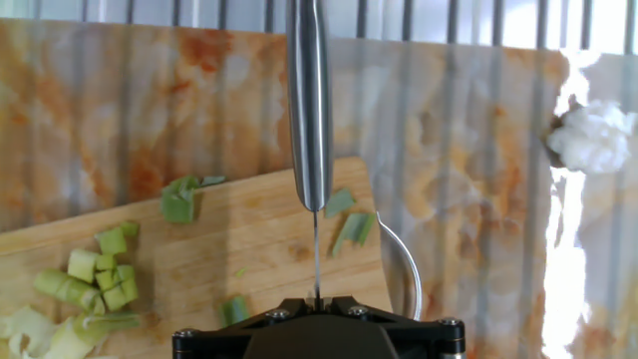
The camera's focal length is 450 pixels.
**Question:** the depth at the point at column 102, row 69? I need it in inches.
**Answer:** 15.2

**Question:** So how far away from us is the point at column 511, row 231 in this picture? I need it in inches.
**Answer:** 16.0

**Question:** Quick sanity check: the point at column 605, row 283 more than 10 in out from the camera? Reply YES or NO.
**Answer:** YES

**Question:** Measure the straight-line distance from the point at column 576, row 34 to the point at column 605, row 283. I need it in inches.
**Answer:** 8.9

**Question:** what's the real distance the point at column 102, row 69 to the point at column 76, row 243
I need it in inches.
**Answer:** 5.9

**Question:** Can you estimate how far the point at column 511, row 231 is from the point at column 29, row 238? I need it in inches.
**Answer:** 16.3

**Question:** does the point at column 102, row 265 sit further than 8.8 in away from the lens
Reply YES or NO.
**Answer:** YES

